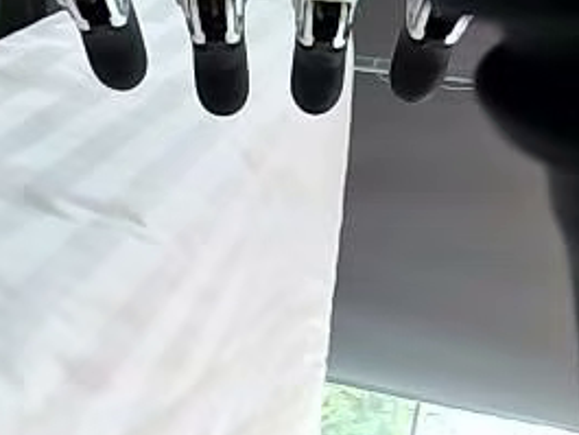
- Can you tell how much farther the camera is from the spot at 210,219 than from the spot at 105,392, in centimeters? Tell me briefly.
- Estimated 10.8 centimetres.
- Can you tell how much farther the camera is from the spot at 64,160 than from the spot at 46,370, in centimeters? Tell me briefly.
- Estimated 8.6 centimetres.
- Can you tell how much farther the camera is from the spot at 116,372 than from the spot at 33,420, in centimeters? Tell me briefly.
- Estimated 5.8 centimetres.
